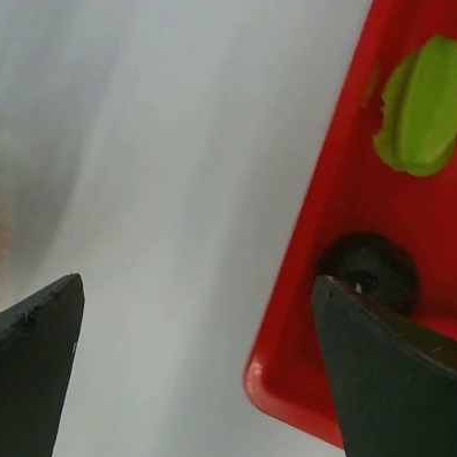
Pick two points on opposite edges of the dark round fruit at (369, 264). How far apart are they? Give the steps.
Actual size ≈ 6.2 cm
Opposite edges: (330, 245), (418, 288)
Size in pixels = sqrt((418 - 330)^2 + (288 - 245)^2) = 98 px
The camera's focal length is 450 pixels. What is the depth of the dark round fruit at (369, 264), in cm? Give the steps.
Distance from the camera = focal length * actual size / size in pixels = 450 * 6.2 / 98 = 28.5 cm
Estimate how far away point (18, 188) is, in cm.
44.4
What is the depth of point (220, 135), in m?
0.385
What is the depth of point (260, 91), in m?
0.379
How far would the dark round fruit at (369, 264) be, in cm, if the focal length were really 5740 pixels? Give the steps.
Distance from the camera = focal length * actual size / size in pixels = 5740 * 6.2 / 98 = 363.1 cm
